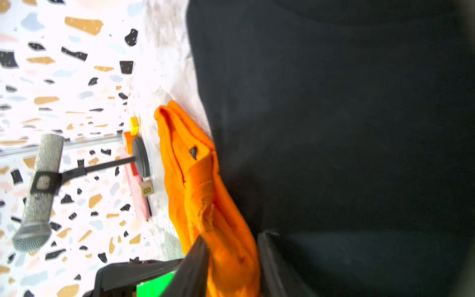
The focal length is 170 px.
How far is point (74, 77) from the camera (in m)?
0.401
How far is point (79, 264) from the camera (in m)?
0.689
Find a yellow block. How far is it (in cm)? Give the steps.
Pixel: (132, 124)
Opposite edges: (134, 116), (134, 135)
Apparent span = 135 - 116 = 19 px
Physical span ≈ 5.2 cm
Depth = focal length × physical span / apparent span = 170 × 5.2 / 19 = 46.5 cm
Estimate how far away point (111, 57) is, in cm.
37.9
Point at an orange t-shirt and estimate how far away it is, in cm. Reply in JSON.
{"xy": [203, 212], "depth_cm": 8.9}
